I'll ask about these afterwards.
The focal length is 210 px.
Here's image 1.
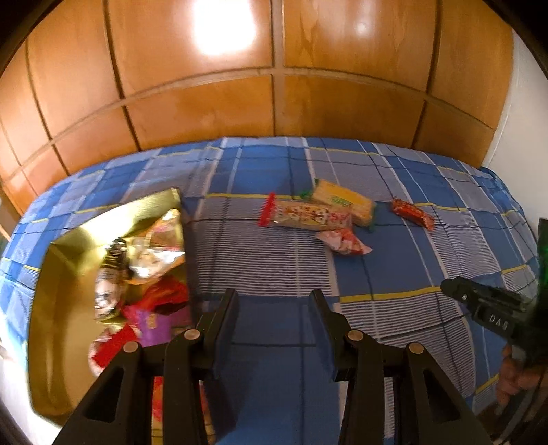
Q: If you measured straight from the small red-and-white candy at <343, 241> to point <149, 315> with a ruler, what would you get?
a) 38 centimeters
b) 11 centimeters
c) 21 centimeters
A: c) 21 centimeters
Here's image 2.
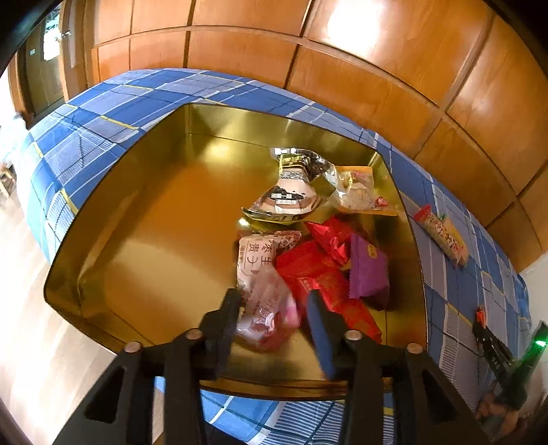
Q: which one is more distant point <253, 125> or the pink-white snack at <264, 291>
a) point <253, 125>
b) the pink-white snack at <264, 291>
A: a) point <253, 125>
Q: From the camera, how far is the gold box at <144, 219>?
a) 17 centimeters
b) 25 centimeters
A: a) 17 centimeters
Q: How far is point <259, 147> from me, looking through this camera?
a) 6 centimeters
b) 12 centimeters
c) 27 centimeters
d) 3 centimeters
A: c) 27 centimeters
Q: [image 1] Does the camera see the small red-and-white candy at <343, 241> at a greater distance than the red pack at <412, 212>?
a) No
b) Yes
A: a) No
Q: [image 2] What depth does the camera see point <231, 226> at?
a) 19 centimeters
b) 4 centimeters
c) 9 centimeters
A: a) 19 centimeters
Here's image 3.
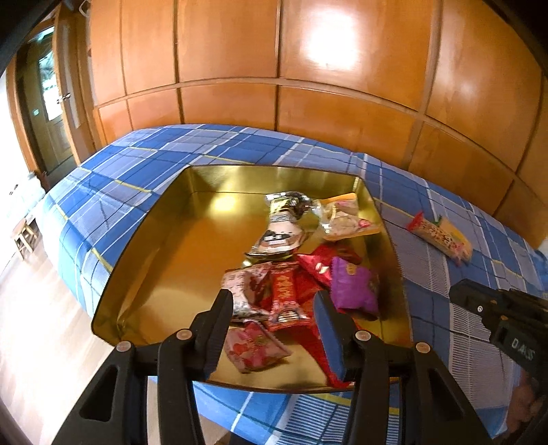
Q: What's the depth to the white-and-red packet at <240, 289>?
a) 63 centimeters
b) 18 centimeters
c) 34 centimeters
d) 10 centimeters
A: b) 18 centimeters
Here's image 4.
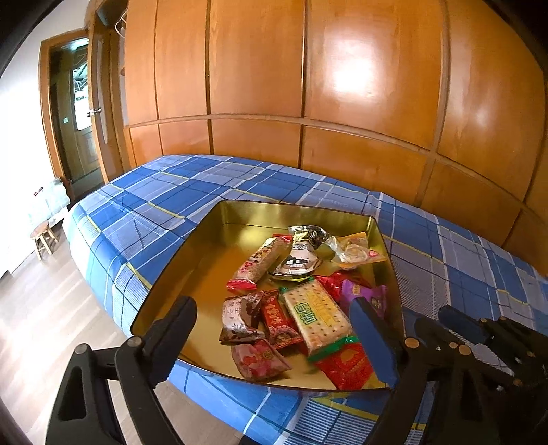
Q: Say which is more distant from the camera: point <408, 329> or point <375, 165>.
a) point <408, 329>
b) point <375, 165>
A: b) point <375, 165>
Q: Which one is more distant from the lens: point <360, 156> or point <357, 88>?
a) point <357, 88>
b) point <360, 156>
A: b) point <360, 156>
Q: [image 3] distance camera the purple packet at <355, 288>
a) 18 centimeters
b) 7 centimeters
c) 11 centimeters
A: a) 18 centimeters
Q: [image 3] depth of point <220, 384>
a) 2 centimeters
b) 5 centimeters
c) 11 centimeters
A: c) 11 centimeters
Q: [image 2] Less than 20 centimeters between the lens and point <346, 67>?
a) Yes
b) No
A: b) No
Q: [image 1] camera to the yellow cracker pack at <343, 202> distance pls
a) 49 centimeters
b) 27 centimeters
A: b) 27 centimeters
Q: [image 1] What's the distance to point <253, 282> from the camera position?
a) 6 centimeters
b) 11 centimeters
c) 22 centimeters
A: c) 22 centimeters
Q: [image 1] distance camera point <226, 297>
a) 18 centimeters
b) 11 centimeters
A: b) 11 centimeters
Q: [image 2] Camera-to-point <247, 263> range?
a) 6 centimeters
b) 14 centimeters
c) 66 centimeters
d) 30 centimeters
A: b) 14 centimeters
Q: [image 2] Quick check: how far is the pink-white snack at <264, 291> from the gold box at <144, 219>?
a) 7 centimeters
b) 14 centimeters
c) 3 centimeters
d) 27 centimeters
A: b) 14 centimeters
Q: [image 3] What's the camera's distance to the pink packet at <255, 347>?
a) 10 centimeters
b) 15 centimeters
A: b) 15 centimeters
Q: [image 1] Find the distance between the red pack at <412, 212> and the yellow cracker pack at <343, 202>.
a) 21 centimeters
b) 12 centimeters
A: b) 12 centimeters
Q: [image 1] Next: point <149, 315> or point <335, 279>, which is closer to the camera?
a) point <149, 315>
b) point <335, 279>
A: a) point <149, 315>
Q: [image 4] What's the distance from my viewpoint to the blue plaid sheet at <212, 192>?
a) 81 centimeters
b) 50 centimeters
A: b) 50 centimeters
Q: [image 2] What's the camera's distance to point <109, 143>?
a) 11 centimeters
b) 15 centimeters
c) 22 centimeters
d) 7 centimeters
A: c) 22 centimeters
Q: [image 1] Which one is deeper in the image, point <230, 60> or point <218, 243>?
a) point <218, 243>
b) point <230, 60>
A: b) point <230, 60>
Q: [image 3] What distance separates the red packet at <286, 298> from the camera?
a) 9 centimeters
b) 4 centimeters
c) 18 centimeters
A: c) 18 centimeters
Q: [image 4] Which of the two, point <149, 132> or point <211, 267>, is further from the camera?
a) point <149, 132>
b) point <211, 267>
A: a) point <149, 132>
